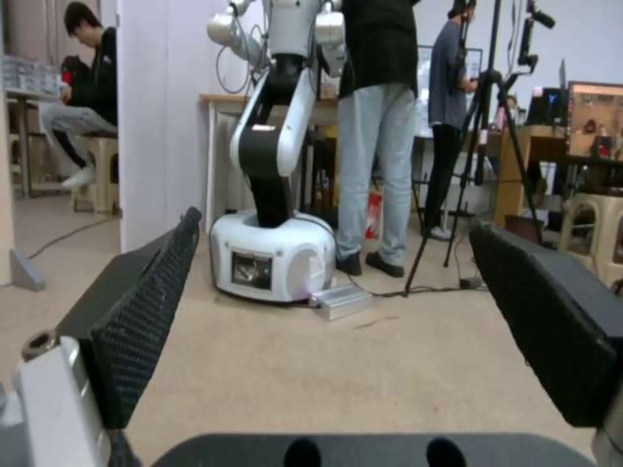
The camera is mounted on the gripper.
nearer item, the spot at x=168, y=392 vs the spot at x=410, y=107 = spot at x=168, y=392
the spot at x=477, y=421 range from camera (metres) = 0.75
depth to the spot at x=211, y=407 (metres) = 0.72
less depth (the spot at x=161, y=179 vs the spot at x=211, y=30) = spot at x=211, y=30
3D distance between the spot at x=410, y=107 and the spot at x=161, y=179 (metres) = 1.30
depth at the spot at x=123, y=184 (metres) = 1.47
